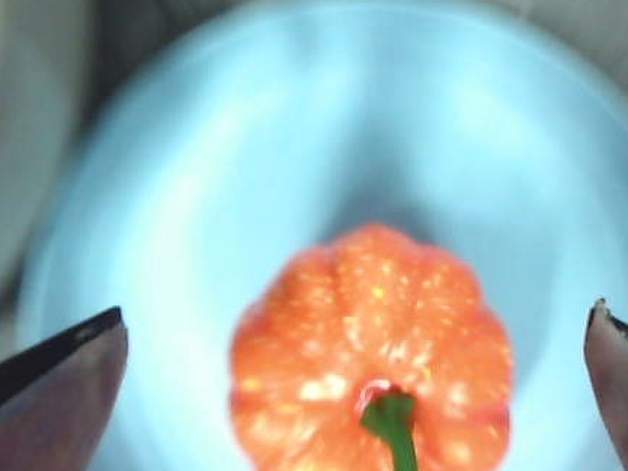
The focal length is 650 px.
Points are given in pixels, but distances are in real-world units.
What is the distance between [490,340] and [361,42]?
101mm

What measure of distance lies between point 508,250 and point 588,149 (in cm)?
4.1

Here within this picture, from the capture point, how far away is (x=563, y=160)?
206mm

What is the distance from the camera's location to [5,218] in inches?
7.29

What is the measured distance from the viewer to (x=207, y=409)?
225 mm

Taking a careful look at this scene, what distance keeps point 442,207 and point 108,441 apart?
0.13 m

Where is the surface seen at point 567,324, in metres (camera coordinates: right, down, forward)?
(0.083, 0.029, 0.212)

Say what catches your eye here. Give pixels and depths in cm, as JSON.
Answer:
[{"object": "blue plate", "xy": [247, 143], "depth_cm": 22.2}, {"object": "pumpkin", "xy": [372, 377], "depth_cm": 16.3}]

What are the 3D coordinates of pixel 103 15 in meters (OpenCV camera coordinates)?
(-0.073, -0.077, 0.231)

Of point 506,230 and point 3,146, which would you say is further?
point 506,230

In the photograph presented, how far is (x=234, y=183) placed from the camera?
224 millimetres

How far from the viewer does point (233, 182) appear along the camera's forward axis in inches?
8.84

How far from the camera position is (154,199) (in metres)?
0.22

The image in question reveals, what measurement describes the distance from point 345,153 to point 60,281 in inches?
3.91

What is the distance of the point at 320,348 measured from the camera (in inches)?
6.47

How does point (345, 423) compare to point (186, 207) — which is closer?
point (345, 423)

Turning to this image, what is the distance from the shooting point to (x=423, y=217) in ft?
0.71

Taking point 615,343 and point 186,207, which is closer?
point 615,343
